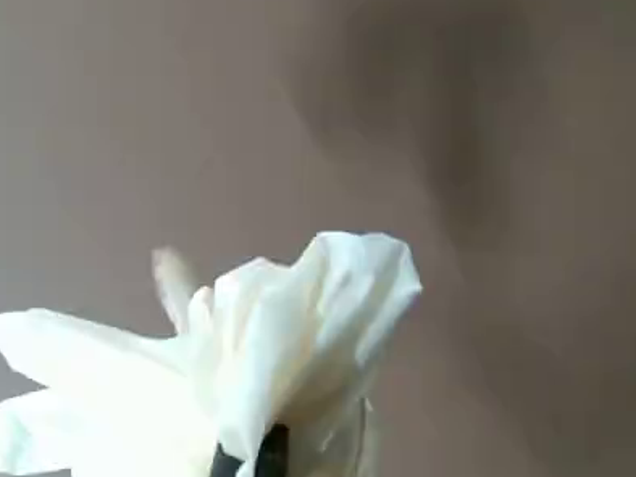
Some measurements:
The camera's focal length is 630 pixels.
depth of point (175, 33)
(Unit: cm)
30.2 centimeters

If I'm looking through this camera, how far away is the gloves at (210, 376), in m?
0.155 meters

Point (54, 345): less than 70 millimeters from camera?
No

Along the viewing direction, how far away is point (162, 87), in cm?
30.7 centimeters

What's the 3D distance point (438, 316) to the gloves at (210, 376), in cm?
21.3 centimeters

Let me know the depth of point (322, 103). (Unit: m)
0.316 meters

